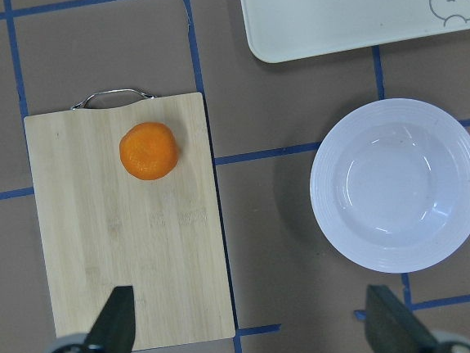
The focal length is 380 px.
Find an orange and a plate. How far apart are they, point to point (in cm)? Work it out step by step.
Orange: at (148, 146), depth ≈ 44.7 cm
Plate: at (390, 184), depth ≈ 51.4 cm
Offset across the image ≈ 32.1 cm
Depth offset = 51.4 - 44.7 = 6.7 cm
Total distance = √(offset across the image² + depth offset²) = √(32.1² + 6.7²) = 32.8 cm
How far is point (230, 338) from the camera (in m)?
0.528
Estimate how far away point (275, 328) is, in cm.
52.7
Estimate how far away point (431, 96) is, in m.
0.513
